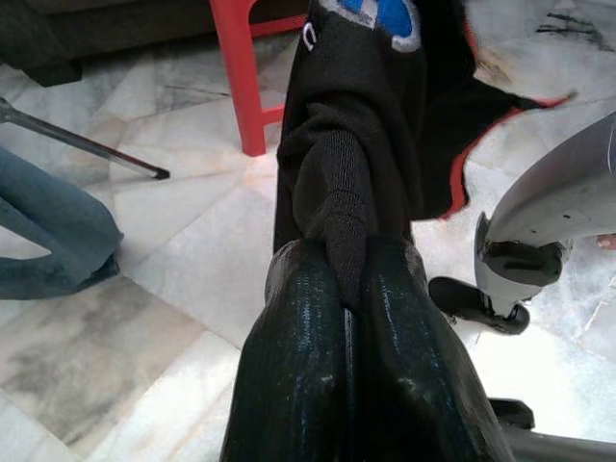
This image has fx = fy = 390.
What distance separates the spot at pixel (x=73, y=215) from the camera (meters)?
0.567 meters

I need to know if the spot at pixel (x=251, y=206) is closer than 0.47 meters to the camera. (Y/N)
N

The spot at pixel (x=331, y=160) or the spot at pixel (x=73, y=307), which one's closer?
the spot at pixel (x=331, y=160)

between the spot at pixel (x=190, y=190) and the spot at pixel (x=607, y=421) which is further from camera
the spot at pixel (x=190, y=190)

